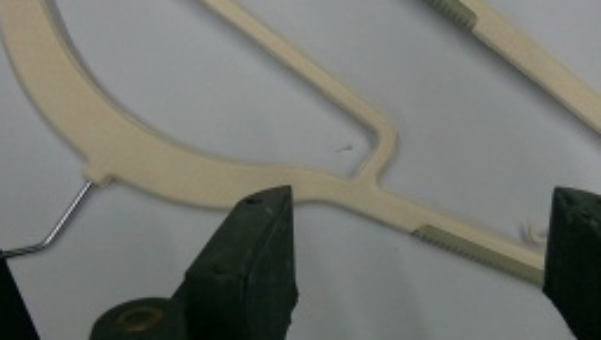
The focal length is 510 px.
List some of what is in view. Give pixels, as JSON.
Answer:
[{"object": "hanger", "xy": [235, 174]}]

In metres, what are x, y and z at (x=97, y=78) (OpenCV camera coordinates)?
(-0.068, -0.031, 0.188)

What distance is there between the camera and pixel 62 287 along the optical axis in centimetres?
18.1

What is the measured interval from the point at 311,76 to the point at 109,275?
98 millimetres

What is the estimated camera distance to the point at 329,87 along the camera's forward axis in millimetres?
188

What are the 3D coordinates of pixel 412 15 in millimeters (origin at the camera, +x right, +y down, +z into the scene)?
(43, -59, 193)

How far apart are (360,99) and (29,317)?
5.26 inches

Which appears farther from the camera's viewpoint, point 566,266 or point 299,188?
point 299,188

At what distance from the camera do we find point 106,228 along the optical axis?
0.183m

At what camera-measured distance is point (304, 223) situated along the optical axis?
0.184m

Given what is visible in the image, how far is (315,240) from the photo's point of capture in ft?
0.601

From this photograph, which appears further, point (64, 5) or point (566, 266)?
point (64, 5)

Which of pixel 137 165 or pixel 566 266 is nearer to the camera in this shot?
pixel 566 266

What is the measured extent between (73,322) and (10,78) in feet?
0.277

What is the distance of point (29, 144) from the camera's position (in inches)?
7.31

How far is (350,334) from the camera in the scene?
0.592 ft

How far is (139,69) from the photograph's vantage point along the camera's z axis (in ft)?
0.619
